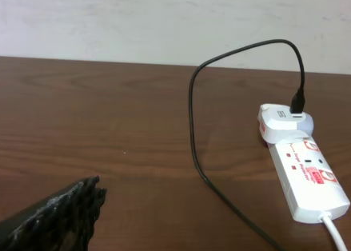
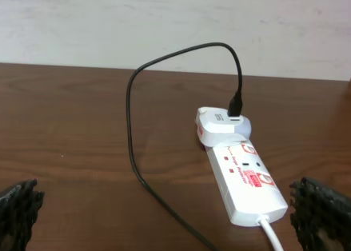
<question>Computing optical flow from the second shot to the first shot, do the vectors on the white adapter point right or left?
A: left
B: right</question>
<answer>B: right</answer>
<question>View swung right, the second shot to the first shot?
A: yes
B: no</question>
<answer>B: no</answer>
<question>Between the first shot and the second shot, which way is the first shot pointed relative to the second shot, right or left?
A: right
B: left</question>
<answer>B: left</answer>
